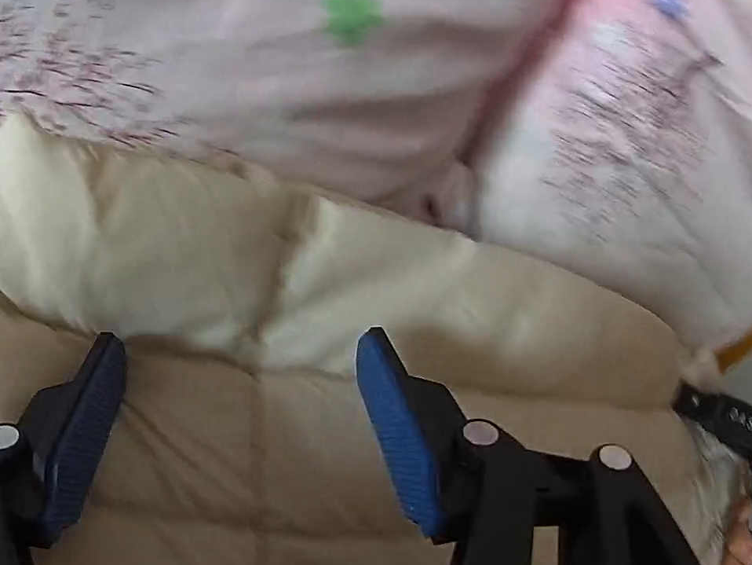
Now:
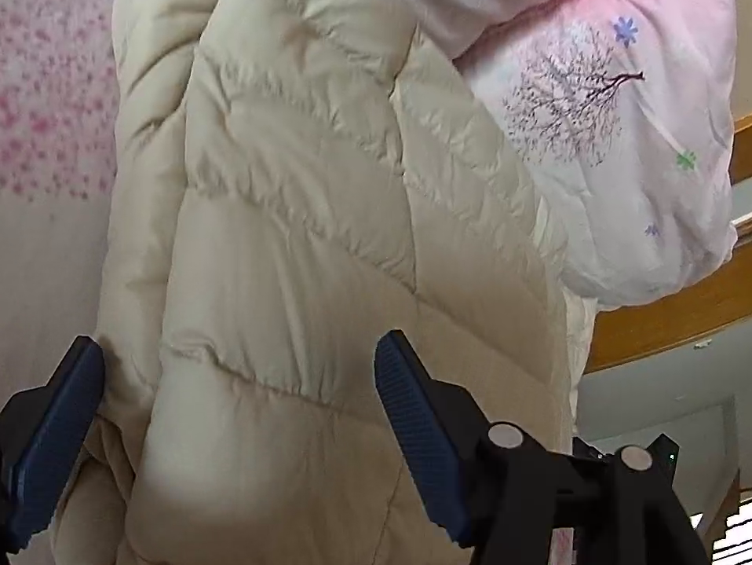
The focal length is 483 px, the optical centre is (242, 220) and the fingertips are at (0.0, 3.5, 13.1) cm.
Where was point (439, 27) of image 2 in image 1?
[391, 142]
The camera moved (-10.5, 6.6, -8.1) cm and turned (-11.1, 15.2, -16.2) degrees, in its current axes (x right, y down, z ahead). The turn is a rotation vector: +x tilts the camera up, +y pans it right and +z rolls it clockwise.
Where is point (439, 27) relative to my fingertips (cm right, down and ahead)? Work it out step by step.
Same point in image 1: (391, 142)
Lens distortion: too large to triangulate
Depth by eye ≈ 27.7 cm
Right of the camera ≈ 12.8 cm
Down from the camera ≈ -12.5 cm
From the fingertips = (right, down, depth) − fingertips = (12.8, -12.5, 27.7) − (0.0, 3.5, 13.1) = (12.8, -16.0, 14.6) cm
Would closing now pinch that exact spot? no
